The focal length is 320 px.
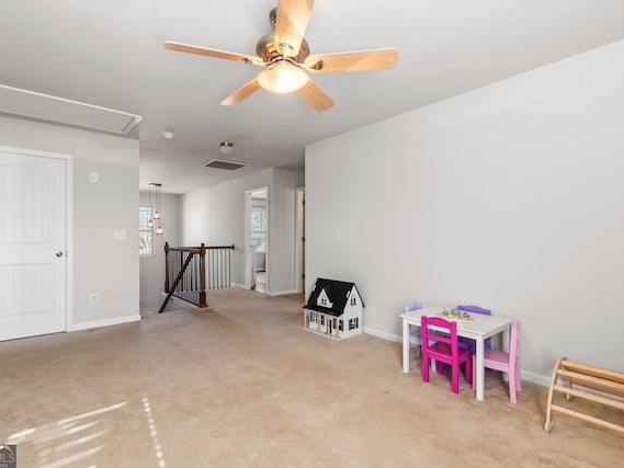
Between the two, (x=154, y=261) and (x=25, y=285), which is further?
(x=154, y=261)

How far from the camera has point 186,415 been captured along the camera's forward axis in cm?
198

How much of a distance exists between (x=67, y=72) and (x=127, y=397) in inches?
96.8

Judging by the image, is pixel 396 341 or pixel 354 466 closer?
pixel 354 466

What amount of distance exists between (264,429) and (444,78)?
112 inches

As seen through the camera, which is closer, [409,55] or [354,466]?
[354,466]

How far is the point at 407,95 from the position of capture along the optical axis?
9.60 feet

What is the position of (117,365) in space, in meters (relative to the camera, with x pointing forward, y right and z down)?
(2.72, -1.69, 1.14)

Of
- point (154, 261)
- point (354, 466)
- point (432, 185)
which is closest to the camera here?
point (354, 466)

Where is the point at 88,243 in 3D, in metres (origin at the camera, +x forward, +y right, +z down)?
(3.76, -2.70, 0.12)

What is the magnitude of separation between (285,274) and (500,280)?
13.1 feet

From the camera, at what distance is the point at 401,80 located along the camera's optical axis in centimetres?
264

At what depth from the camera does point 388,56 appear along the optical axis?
1695 millimetres

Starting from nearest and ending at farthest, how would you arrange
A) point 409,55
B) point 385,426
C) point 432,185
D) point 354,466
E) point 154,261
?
point 354,466 < point 385,426 < point 409,55 < point 432,185 < point 154,261

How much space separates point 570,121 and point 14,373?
15.4ft

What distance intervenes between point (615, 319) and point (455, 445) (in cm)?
143

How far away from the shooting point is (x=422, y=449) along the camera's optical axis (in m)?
1.73

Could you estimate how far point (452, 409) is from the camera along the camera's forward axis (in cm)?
213

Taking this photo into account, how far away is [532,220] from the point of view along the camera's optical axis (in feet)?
8.34

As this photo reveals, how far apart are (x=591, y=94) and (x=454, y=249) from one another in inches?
56.4

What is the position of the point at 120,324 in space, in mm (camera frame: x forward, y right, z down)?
(3924, -2410, 1140)

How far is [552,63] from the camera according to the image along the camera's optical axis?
244 centimetres

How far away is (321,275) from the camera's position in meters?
4.28
